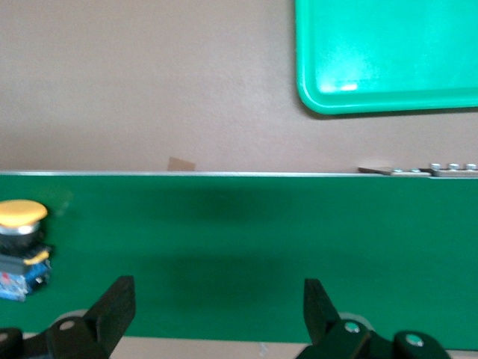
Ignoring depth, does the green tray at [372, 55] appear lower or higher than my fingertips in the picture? higher
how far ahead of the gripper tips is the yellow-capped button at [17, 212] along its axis approximately 7.2 centimeters
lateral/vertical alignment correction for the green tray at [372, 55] right 14.4 centimeters, up 16.9 centimeters
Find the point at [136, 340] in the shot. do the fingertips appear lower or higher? higher
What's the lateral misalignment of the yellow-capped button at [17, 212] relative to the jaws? left 16.9 centimeters
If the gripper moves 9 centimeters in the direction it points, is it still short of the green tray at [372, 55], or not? yes
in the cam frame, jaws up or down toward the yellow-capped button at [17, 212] up
